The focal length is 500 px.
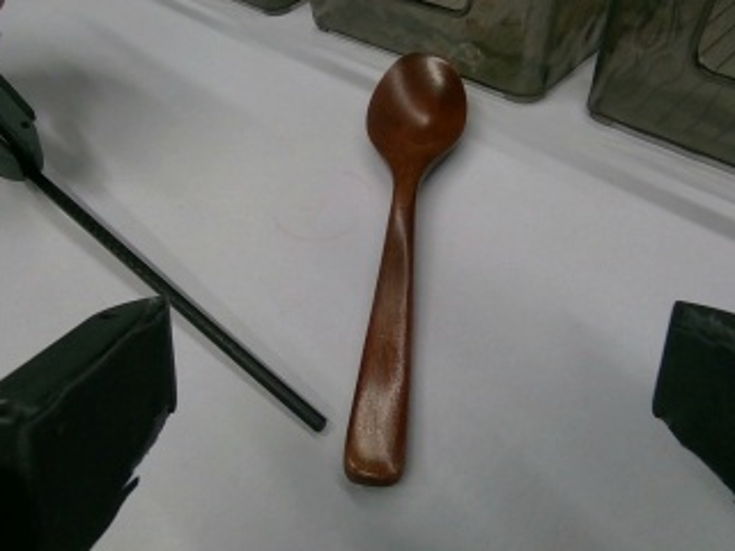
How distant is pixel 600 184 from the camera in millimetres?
179

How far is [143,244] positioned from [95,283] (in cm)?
2.3

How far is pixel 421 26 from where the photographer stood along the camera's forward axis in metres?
0.230

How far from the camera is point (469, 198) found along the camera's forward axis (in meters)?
0.185

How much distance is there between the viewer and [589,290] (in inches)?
6.05

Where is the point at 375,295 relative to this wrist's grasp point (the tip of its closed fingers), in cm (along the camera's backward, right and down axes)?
(-4.5, -0.5, -0.2)

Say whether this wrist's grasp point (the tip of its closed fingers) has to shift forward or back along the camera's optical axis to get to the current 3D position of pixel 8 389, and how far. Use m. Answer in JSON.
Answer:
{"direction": "back", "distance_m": 0.055}

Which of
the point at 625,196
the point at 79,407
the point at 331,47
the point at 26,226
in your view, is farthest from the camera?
the point at 331,47

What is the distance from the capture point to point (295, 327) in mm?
162

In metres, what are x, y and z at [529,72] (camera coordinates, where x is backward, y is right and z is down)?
(-0.207, 0.067, -0.084)

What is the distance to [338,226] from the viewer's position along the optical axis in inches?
7.31

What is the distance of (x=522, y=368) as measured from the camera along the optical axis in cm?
14.1

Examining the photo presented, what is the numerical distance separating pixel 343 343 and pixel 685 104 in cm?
14.6

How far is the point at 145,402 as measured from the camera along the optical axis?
7.5 cm

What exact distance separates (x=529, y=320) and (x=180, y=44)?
26.9 cm

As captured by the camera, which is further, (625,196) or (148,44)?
(148,44)

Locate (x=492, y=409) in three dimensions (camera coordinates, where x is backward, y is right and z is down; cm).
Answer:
(-13.5, 3.4, 3.6)

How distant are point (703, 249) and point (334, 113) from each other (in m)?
0.157

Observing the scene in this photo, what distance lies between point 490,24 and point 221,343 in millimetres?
165

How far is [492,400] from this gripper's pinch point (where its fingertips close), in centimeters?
4.5

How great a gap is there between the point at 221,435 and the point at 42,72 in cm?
28.3

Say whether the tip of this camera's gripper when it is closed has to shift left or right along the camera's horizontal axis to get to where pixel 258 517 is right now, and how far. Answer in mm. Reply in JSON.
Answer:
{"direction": "left", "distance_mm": 36}

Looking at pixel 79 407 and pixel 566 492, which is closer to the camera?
pixel 79 407

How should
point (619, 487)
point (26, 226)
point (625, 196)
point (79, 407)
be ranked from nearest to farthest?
point (79, 407) → point (619, 487) → point (625, 196) → point (26, 226)

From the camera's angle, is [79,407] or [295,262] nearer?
[79,407]

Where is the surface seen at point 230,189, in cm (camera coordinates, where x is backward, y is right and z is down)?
(-20.8, -5.7, -3.6)

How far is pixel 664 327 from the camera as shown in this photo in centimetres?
14.2
